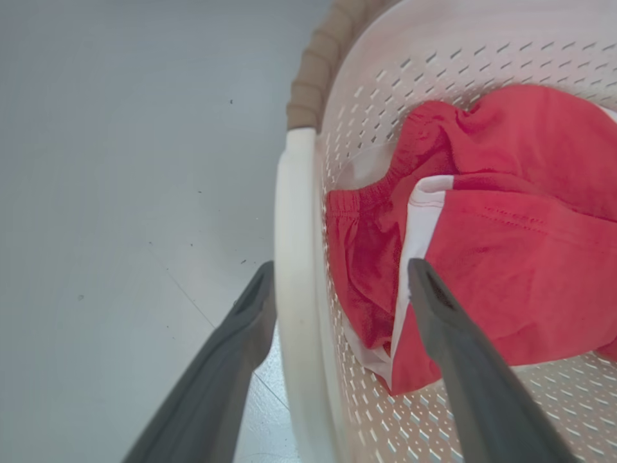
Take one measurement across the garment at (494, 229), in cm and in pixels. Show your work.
Actual size: about 14.8 cm
Endpoints: (469, 112), (523, 364)
Apparent size = sqrt((523 - 469)^2 + (364 - 112)^2) = 258 px
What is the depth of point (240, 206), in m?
0.235
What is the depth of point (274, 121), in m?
0.239
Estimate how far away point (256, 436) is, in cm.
22.7
